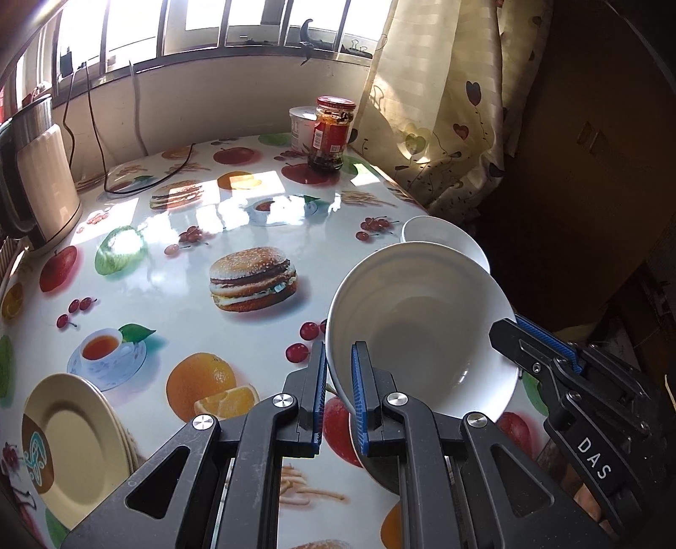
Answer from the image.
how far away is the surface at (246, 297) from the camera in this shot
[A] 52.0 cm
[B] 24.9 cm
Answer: B
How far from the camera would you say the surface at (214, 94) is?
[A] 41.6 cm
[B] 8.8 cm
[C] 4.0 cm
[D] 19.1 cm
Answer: A
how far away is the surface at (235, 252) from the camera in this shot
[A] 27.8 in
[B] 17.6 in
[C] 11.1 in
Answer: C
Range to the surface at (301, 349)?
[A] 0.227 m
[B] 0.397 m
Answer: A
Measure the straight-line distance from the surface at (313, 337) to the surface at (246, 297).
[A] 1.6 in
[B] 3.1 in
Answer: B
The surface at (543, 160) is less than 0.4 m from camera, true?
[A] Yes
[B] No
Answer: B
